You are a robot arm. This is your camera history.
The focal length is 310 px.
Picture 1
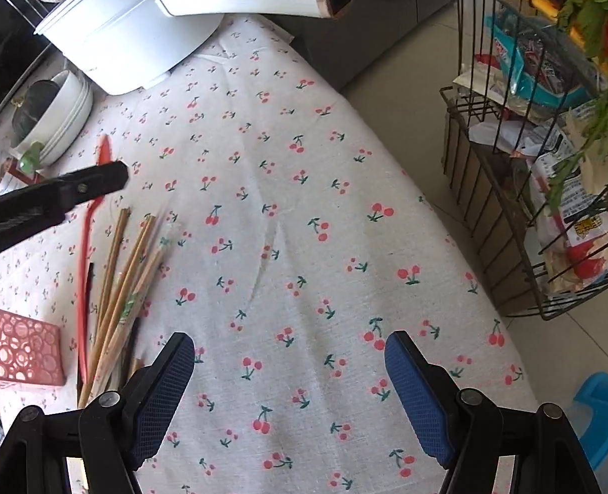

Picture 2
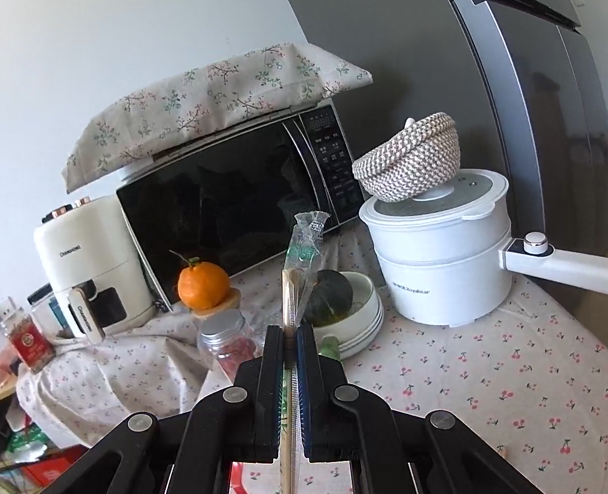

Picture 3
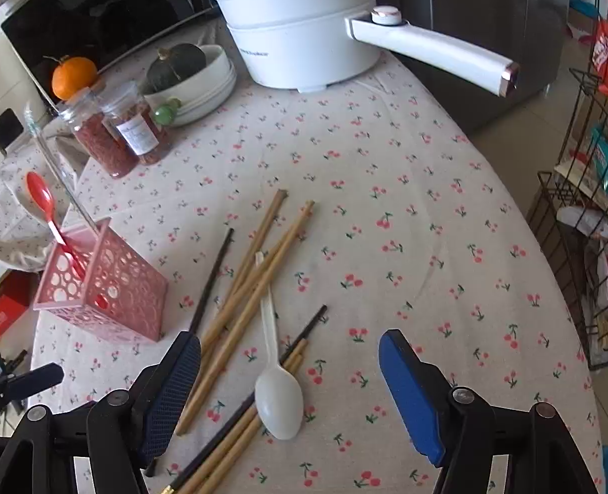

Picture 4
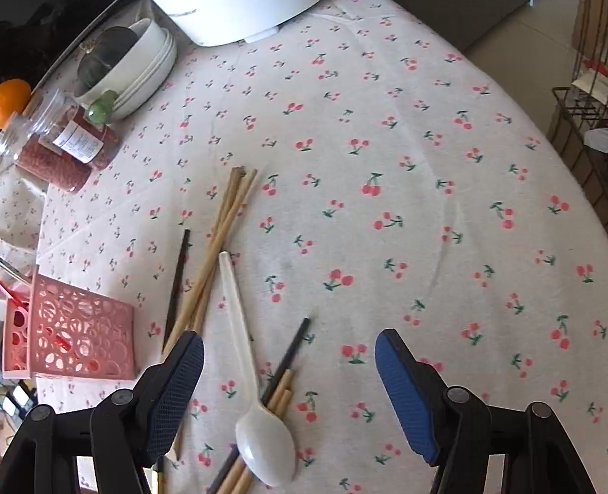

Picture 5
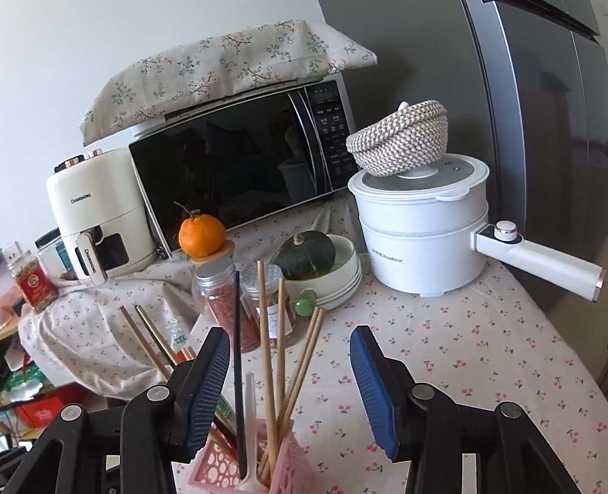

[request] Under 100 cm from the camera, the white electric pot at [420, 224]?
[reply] yes
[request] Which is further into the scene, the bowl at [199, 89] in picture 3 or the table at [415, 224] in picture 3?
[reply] bowl
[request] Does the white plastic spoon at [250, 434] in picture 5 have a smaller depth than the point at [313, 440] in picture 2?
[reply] no
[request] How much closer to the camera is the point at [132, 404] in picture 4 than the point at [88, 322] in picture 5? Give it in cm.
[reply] 50
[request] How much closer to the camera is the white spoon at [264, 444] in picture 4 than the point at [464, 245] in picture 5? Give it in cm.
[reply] 26
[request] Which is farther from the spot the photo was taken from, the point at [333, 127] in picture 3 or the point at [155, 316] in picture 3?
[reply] point at [333, 127] in picture 3
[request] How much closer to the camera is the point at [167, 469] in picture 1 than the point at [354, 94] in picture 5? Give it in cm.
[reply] 69
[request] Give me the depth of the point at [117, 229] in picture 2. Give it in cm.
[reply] 56
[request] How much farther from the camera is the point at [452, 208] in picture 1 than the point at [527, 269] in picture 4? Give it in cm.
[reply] 34
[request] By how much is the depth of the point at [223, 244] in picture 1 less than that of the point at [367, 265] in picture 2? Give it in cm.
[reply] 47
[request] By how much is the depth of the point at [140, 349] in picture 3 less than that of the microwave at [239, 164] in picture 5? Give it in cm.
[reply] 33
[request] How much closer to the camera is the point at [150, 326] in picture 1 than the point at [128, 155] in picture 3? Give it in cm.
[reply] 18
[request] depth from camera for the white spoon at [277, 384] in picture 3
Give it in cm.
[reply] 20
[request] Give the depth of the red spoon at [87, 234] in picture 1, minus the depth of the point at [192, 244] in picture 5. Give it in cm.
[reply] -22
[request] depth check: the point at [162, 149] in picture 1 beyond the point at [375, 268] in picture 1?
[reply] yes
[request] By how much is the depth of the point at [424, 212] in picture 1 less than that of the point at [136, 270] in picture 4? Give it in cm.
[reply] 6
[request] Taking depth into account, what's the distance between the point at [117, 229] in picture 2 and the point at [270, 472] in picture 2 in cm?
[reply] 54
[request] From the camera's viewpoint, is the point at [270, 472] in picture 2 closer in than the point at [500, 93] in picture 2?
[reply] yes
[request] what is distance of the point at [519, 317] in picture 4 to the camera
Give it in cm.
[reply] 13
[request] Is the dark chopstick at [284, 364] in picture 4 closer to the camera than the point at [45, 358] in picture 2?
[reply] yes
